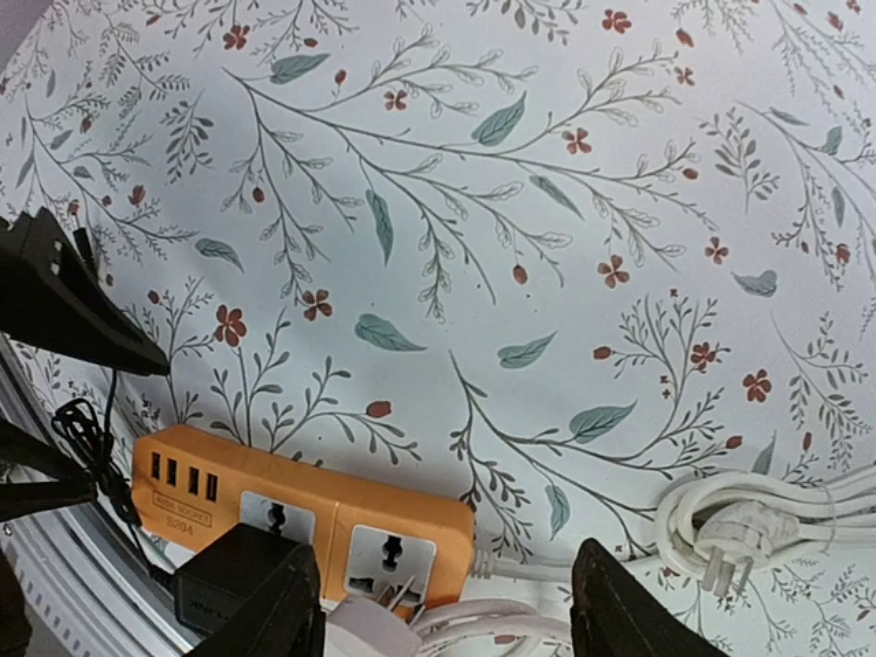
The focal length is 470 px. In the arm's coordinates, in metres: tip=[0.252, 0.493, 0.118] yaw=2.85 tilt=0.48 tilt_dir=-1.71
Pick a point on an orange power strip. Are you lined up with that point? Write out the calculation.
Orange power strip: at (193, 475)
Spot straight below the gripper: (463, 456)
Gap right in the image ~ -0.116 m
Gap up in the image ~ -0.007 m
Image right, in the arm's axes = (cos(yaw), sin(yaw)) = (cos(2.85), sin(2.85)) = (-0.958, 0.287)
Image up, in the arm's axes = (-sin(yaw), cos(yaw)) = (-0.287, -0.958)
Move = gap right * image right + gap up * image up = -0.116 * (-0.958, 0.287) + (-0.007) * (-0.287, -0.958) = (0.113, -0.027) m
New position = tip + move = (0.252, 0.493) + (0.113, -0.027) = (0.365, 0.466) m
Distance to move = sqrt(0.113**2 + (-0.027)**2) = 0.116 m
Lined up (within 0.02 m)? 0.116 >= 0.02, so no
